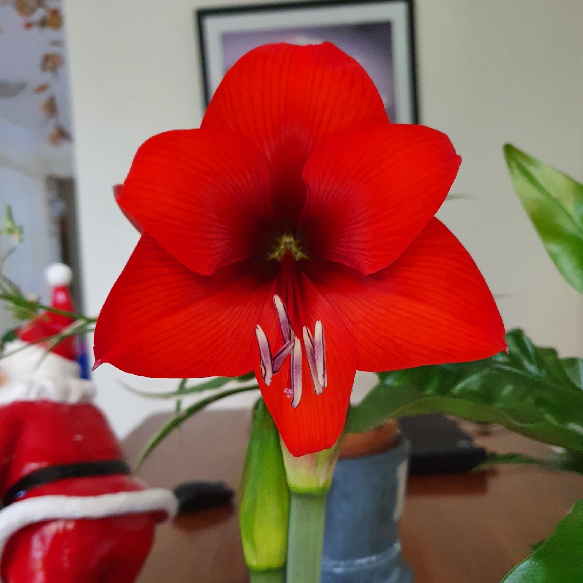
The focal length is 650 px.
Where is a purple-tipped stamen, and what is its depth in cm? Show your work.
Pixel: (296, 372)
Endpoints: (294, 408), (297, 337)
Size in pixels = sqrt((297 - 294)^2 + (408 - 337)^2) = 71 px
Actual size: about 2.8 cm
Distance from the camera = focal length * actual size / size in pixels = 650 * 2.8 / 71 = 25.6 cm
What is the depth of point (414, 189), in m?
0.253
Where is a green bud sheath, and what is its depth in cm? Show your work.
Pixel: (264, 500)
Endpoints: (261, 399), (266, 581)
Size in pixels = sqrt((266 - 261)^2 + (581 - 399)^2) = 182 px
Actual size: about 8.7 cm
Distance from the camera = focal length * actual size / size in pixels = 650 * 8.7 / 182 = 31.1 cm
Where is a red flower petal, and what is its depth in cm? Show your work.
Pixel: (416, 306)
Endpoints: (325, 297), (498, 313)
Size in pixels = sqrt((498 - 325)^2 + (313 - 297)^2) = 174 px
Actual size: about 7.1 cm
Distance from the camera = focal length * actual size / size in pixels = 650 * 7.1 / 174 = 26.5 cm
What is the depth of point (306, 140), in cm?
27.6
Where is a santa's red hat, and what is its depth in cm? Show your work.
Pixel: (53, 319)
Endpoints: (52, 351), (60, 263)
Size in pixels = sqrt((60 - 52)^2 + (351 - 263)^2) = 88 px
Actual size: about 7.1 cm
Distance from the camera = focal length * actual size / size in pixels = 650 * 7.1 / 88 = 52.4 cm
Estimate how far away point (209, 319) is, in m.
0.263
